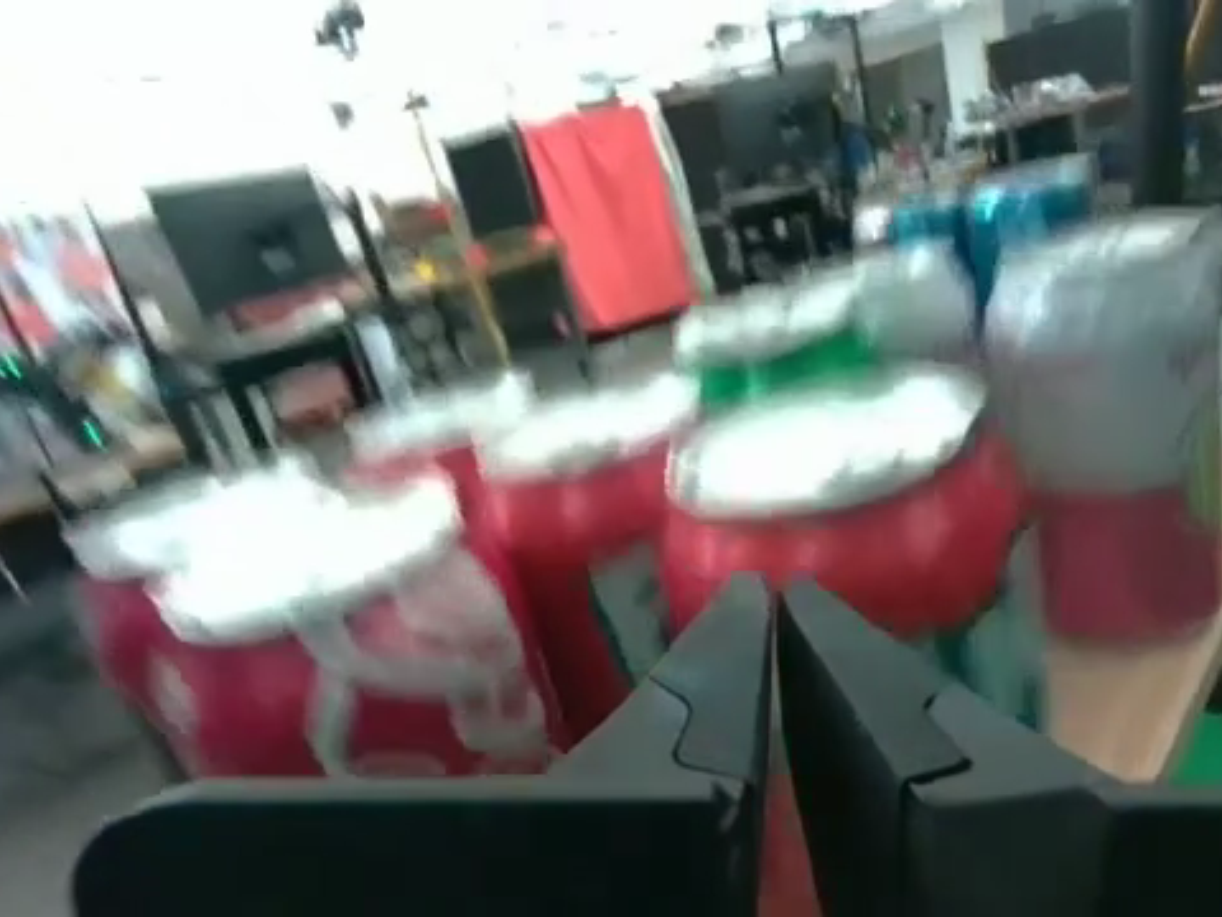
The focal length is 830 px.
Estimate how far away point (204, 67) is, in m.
4.128
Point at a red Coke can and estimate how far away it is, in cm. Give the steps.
Pixel: (347, 658)
Opposite edges: (169, 640), (512, 622)
Span in pixels = √((512 − 169)² + (640 − 622)²) = 343 px
Actual span ≈ 5.4 cm
Distance from the camera = focal length × actual span / span in pixels = 830 × 5.4 / 343 = 13.1 cm
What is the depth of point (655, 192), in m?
4.900
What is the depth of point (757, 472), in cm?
13.3
